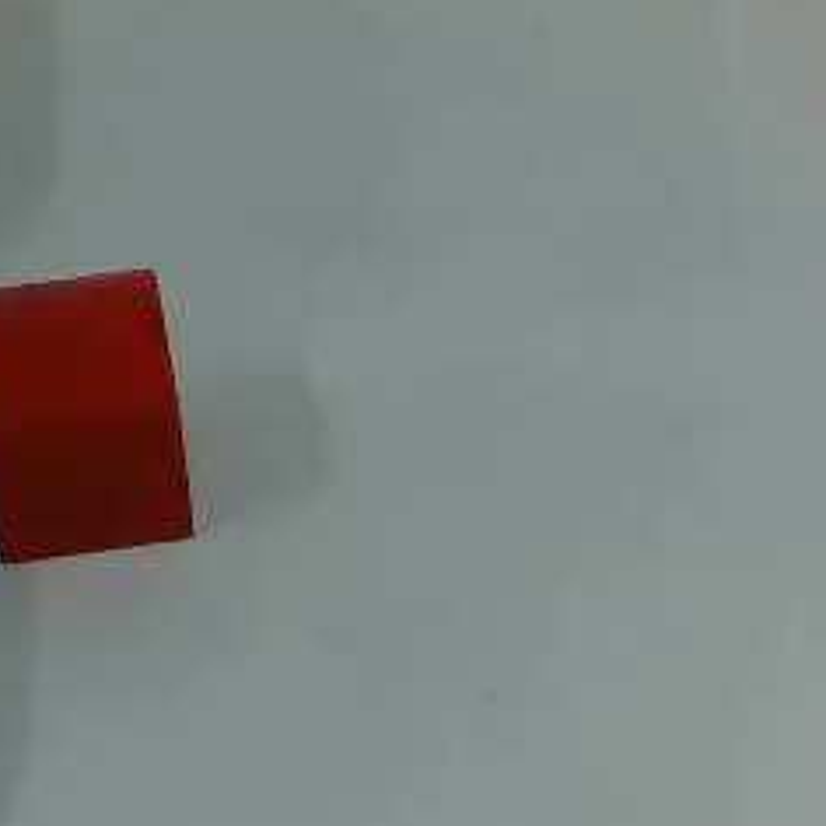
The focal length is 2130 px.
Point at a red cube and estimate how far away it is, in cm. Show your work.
Location: (71, 372)
Endpoints: (58, 284), (93, 548)
Span in the image = sqrt((93 - 58)^2 + (548 - 284)^2) = 266 px
Real span: about 6.5 cm
Distance = focal length * real span / span in the image = 2130 * 6.5 / 266 = 52.0 cm
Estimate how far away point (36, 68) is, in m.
0.664
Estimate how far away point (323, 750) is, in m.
0.486
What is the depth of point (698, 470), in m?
0.534
